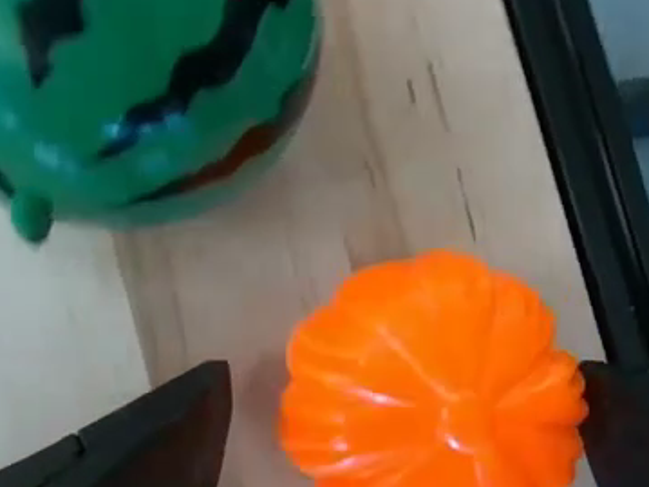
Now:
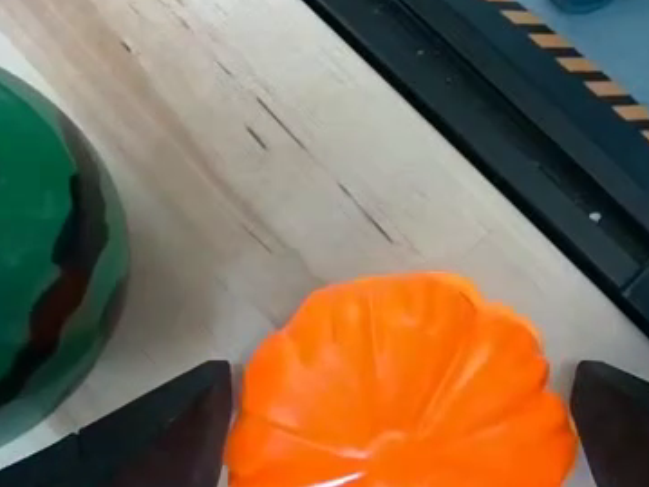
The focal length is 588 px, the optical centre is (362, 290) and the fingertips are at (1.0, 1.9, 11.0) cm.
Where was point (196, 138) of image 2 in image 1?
[362, 55]
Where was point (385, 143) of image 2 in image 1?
[508, 156]
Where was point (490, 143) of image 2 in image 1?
[585, 204]
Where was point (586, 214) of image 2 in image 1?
[628, 303]
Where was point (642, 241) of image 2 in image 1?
out of view
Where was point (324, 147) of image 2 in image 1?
[460, 129]
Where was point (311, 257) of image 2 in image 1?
[406, 215]
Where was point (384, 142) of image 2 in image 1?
[508, 154]
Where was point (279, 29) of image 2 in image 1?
[475, 21]
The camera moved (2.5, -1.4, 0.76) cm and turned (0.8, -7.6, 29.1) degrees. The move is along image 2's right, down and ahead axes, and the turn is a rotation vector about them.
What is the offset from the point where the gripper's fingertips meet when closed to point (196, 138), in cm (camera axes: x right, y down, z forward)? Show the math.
In image 1: (362, 55)
Lens distortion: small
Corrected for the turn = (362, 55) rotated by (-0.8, 7.6, -29.1) degrees = (325, 75)
Shift in x = 325 - 196 = 129 px
Pixels from centre = 325 - 362 = -37 px
Depth = (focal length * move right - pixels from centre * move ahead) / shift = (588 * 2.5 - (-37) * 0.76) / 129 = (1470 - (-28.12)) / 129 = 1498.12 / 129 = 11.6 cm
Right of the camera = (x - centre x) * depth / focal length = (196 - 362) * 11.6 / 588 = -3.3 cm
Down from the camera = (y - centre y) * depth / focal length = (138 - 290) * 11.6 / 588 = -3.0 cm
From the fingertips = (right, down, depth) - fingertips = (-3.3, -3.0, 11.6) - (1.0, 1.9, 11.0) = (-4.3, -4.9, 0.6) cm
Between the fingers? no
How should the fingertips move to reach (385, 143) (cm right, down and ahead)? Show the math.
In image 1: (508, 156)
Lens distortion: small
Corrected for the turn = (508, 156) rotated by (-0.8, 7.6, -29.1) degrees = (504, 85)
Shift in x = 504 - 385 = 119 px
Pixels from centre = 504 - 362 = 142 px
Depth = (focal length * move right - pixels from centre * move ahead) / shift = (588 * 2.5 - 142 * 0.76) / 119 = (1470 - 107.92) / 119 = 1362.08 / 119 = 11.4 cm
Right of the camera = (x - centre x) * depth / focal length = (385 - 362) * 11.4 / 588 = 0.4 cm
Down from the camera = (y - centre y) * depth / focal length = (143 - 290) * 11.4 / 588 = -2.9 cm
From the fingertips = (right, down, depth) - fingertips = (0.4, -2.9, 11.4) - (1.0, 1.9, 11.0) = (-0.6, -4.8, 0.4) cm
Between the fingers? no
